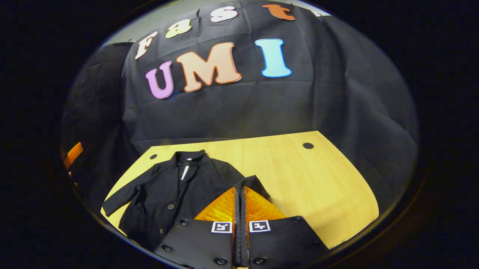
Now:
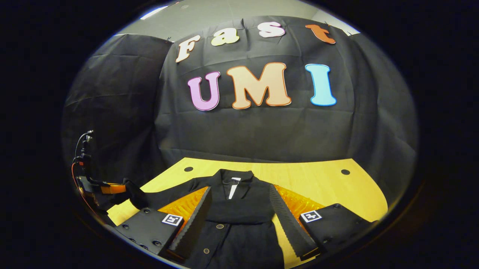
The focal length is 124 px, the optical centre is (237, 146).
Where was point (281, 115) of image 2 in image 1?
[233, 91]
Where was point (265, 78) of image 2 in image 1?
[213, 58]
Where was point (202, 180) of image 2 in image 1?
[162, 164]
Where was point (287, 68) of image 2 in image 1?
[236, 46]
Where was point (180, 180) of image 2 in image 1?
[145, 168]
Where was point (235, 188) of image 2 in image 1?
[187, 168]
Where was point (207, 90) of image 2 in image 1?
[162, 79]
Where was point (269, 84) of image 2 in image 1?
[217, 64]
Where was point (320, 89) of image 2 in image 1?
[272, 61]
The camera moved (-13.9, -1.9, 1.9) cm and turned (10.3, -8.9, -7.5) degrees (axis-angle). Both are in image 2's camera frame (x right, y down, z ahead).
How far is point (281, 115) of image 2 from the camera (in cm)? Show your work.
Match in image 1: (233, 91)
Lens distortion: too large to triangulate
Depth by eye ≈ 64.8 cm
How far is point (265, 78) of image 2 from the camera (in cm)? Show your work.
Match in image 1: (213, 58)
Lens distortion: too large to triangulate
Depth by eye ≈ 60.4 cm
